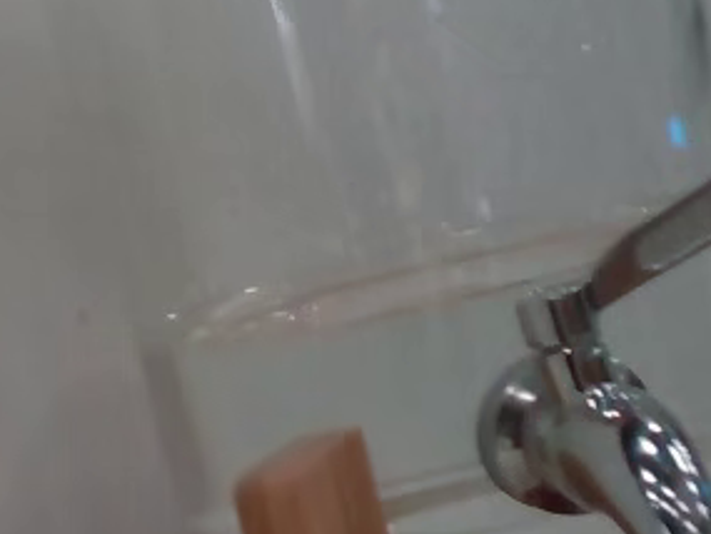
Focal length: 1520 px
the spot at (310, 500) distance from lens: 11 inches
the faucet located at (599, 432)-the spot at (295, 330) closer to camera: the faucet located at (599, 432)
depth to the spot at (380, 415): 13 inches
